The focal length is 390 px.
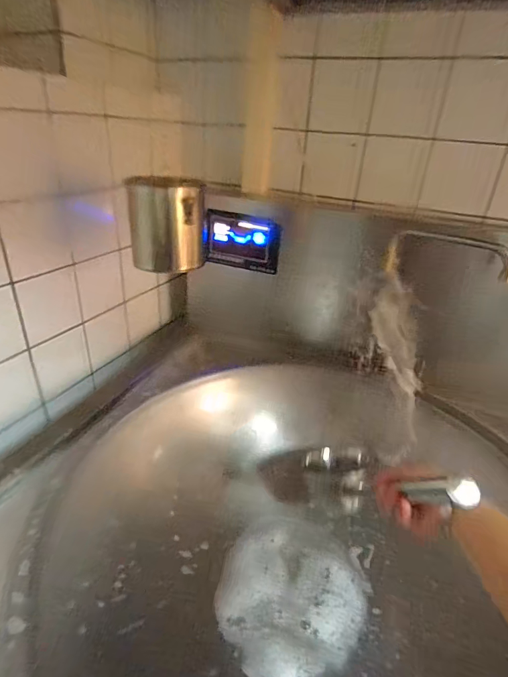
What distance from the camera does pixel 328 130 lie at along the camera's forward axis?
0.929 m

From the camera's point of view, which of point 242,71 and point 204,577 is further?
point 242,71

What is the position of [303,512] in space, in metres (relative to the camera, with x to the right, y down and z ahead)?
(0.115, 0.405, 0.899)

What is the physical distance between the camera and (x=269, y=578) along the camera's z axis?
2.484ft

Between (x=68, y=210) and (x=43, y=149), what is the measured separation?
0.418ft

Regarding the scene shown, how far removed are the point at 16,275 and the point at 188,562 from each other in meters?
0.658

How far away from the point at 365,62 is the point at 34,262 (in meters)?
0.824

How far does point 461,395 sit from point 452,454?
1.560ft

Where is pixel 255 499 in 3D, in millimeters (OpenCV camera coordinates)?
(2, 371, 888)

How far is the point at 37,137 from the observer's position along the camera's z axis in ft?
2.395

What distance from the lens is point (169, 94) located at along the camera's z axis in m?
1.011

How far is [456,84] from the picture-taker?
0.782 metres

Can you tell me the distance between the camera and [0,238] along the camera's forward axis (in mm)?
720

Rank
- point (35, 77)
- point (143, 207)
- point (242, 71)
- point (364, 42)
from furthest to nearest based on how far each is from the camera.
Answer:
point (242, 71)
point (364, 42)
point (35, 77)
point (143, 207)

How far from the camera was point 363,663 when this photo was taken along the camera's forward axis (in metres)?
0.655

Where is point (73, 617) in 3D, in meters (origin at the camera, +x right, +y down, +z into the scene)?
(-0.249, 0.385, 0.533)

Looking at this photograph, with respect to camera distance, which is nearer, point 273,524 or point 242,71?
point 273,524

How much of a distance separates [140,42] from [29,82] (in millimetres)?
424

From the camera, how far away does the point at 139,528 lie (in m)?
0.710

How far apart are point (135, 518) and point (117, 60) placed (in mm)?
1047

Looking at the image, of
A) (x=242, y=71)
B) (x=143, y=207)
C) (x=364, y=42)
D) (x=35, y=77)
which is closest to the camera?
(x=143, y=207)

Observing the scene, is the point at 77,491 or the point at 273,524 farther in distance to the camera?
the point at 273,524

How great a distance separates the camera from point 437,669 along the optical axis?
59.9cm
